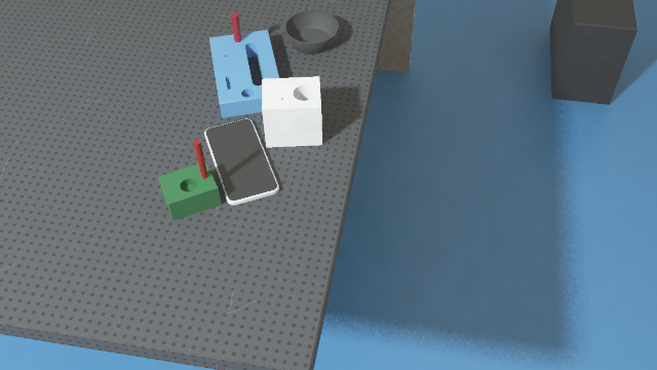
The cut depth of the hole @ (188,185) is 1.1 cm.
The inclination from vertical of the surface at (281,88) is 90 degrees.
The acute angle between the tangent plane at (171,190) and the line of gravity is 90 degrees.
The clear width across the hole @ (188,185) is 2.2 cm.
